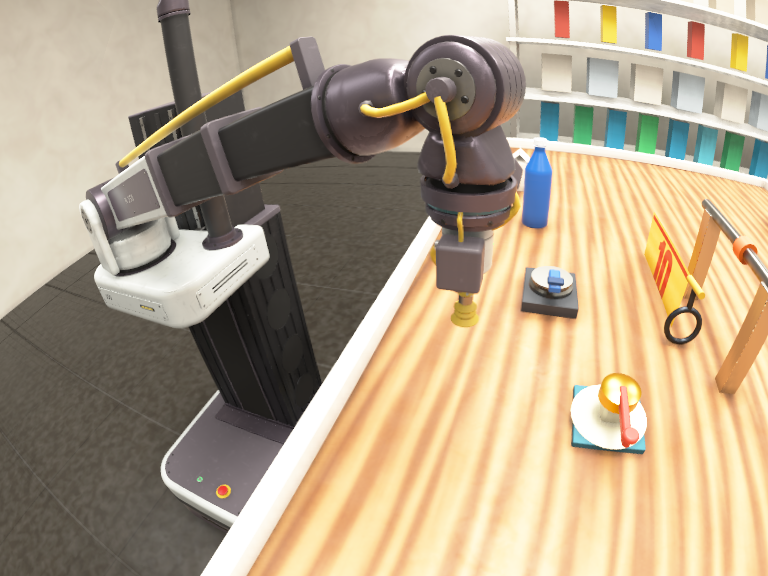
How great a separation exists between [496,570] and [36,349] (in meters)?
3.05

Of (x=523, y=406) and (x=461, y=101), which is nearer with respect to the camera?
(x=461, y=101)

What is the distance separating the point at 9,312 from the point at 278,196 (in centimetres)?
295.1

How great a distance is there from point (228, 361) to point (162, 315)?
48.2 centimetres

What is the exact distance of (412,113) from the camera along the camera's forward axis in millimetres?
241

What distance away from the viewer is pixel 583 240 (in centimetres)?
93.9

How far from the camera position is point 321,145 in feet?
0.96

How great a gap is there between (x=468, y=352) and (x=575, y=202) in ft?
2.59

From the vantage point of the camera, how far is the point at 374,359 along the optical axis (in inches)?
25.79

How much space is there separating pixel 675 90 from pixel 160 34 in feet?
17.59

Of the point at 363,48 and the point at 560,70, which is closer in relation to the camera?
the point at 560,70

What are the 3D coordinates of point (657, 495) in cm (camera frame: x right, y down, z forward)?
(35.1, 26.6, 37.6)

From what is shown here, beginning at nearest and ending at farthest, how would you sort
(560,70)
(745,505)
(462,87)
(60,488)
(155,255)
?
1. (462,87)
2. (745,505)
3. (155,255)
4. (60,488)
5. (560,70)

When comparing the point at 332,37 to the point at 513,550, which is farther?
the point at 332,37

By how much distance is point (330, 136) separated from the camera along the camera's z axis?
0.28 m

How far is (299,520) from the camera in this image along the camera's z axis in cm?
42.0

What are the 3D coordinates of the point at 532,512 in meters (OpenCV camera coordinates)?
(0.177, 0.268, 0.400)

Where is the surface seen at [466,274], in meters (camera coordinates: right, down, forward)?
(0.057, -0.009, 0.269)

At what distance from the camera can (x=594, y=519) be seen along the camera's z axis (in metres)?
0.37

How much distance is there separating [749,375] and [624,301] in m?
0.31

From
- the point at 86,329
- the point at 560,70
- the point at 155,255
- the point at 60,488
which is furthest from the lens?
the point at 560,70

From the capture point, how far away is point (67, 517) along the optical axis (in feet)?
3.50

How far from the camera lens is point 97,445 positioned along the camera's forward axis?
1.40 m
